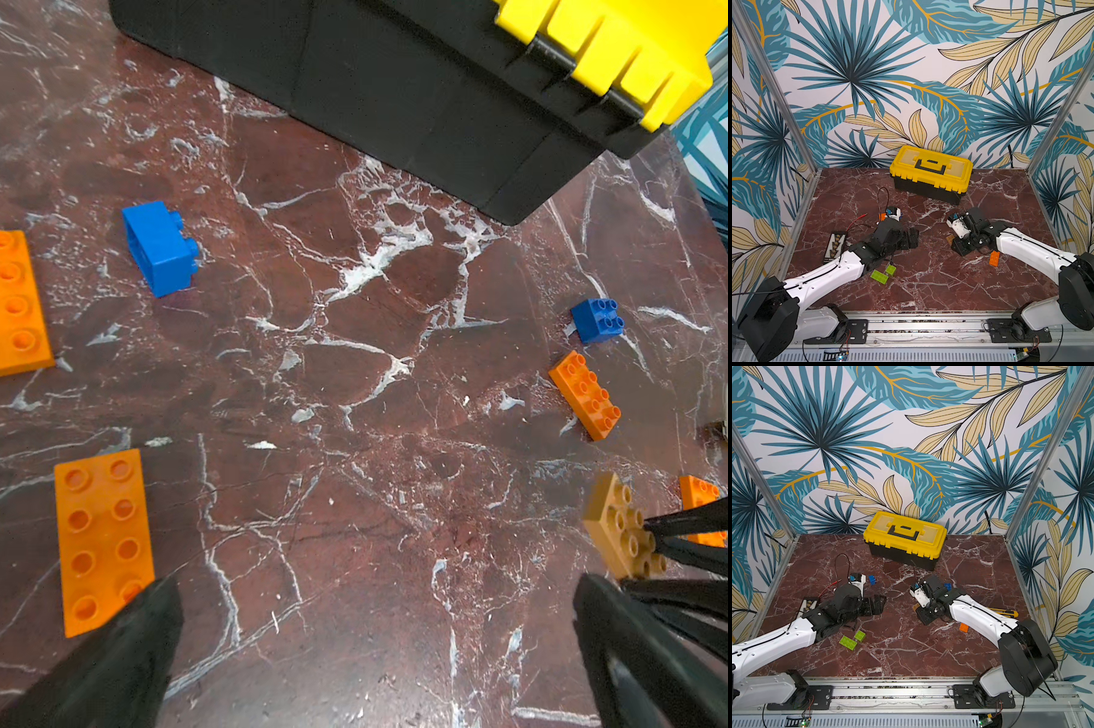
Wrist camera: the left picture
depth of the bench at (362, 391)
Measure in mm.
About 256 mm from the camera.
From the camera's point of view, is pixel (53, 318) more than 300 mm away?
no
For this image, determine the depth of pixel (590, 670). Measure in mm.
Roughly 88 mm.
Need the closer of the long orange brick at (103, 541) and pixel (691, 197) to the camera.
The closer one is the long orange brick at (103, 541).
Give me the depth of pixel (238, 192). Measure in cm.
Maybe 26.7 cm.
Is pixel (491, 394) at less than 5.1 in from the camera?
no
